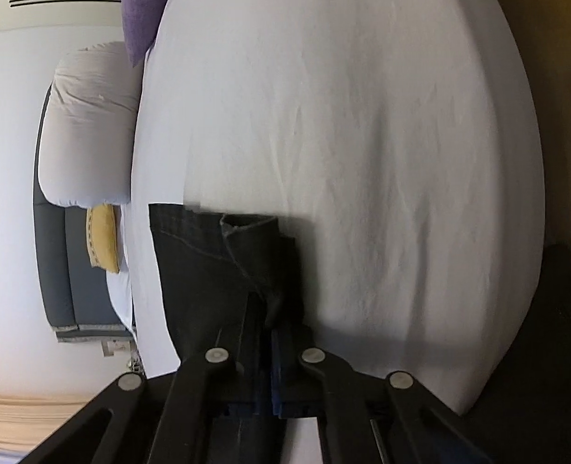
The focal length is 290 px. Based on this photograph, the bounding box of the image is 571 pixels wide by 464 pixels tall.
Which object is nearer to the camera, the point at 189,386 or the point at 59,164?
the point at 189,386

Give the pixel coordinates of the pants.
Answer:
(218, 265)

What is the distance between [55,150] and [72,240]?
1.273 m

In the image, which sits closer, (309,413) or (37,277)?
(309,413)

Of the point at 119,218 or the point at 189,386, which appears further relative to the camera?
the point at 119,218

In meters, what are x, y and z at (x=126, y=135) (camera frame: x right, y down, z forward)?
(-0.599, -0.366, 0.928)

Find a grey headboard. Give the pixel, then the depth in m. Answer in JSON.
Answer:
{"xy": [64, 265], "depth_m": 1.717}

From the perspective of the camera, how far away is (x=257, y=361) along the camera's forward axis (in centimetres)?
8.3

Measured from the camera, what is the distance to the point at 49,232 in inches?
65.03

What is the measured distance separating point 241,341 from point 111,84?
1.132 meters

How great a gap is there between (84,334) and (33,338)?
0.546 m

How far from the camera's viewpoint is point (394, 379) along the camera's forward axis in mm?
69

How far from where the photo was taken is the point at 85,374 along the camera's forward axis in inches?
73.46

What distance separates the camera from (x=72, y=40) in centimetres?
158.7

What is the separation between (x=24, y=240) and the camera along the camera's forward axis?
5.170 feet

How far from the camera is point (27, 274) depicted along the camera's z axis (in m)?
1.596

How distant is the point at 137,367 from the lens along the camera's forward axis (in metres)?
1.911

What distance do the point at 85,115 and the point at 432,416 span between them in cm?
116.3

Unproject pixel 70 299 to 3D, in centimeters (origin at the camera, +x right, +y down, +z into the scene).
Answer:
(-166.2, 54.4, 174.1)
